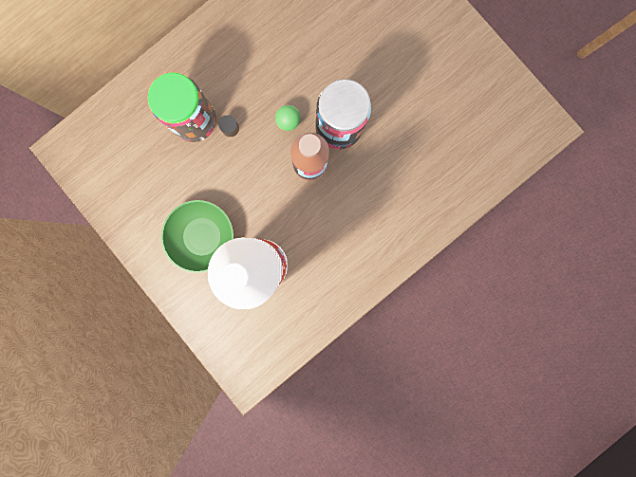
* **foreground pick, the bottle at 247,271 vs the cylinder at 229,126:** The bottle.
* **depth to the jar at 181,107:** 70 cm.
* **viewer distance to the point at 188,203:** 80 cm.
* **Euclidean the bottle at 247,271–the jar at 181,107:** 30 cm.
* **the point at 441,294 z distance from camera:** 154 cm.
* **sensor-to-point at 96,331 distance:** 102 cm.
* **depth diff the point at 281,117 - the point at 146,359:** -33 cm.
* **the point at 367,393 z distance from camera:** 153 cm.
